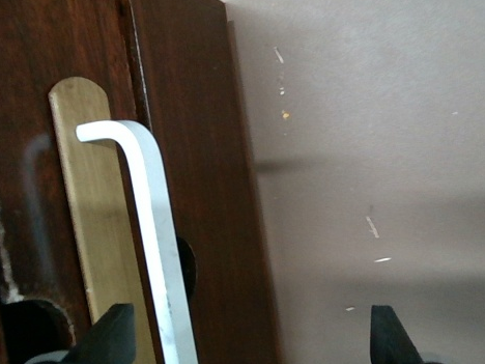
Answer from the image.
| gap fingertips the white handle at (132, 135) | 87 mm |
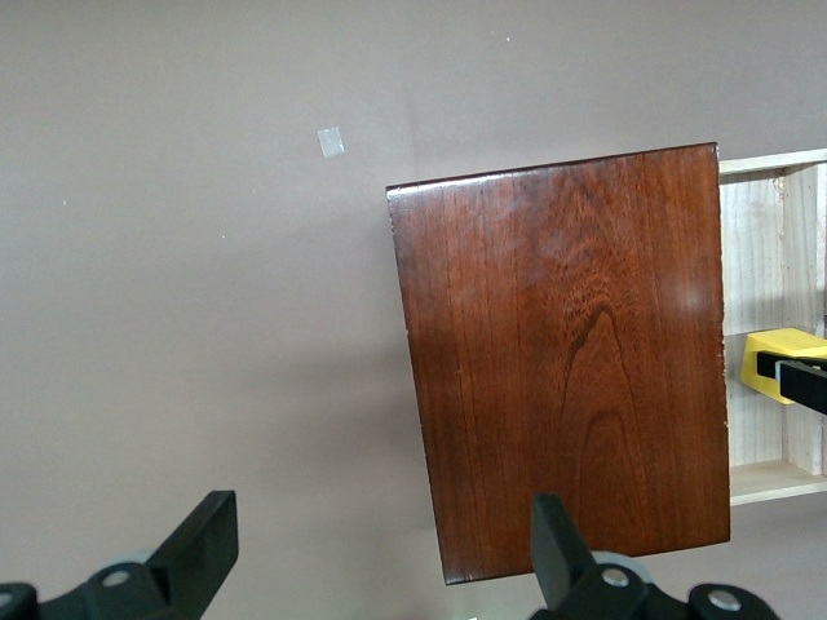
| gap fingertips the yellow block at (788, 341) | 445 mm |
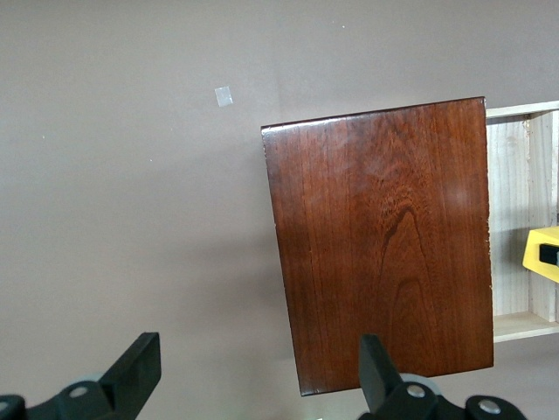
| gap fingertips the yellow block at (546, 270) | 442 mm |
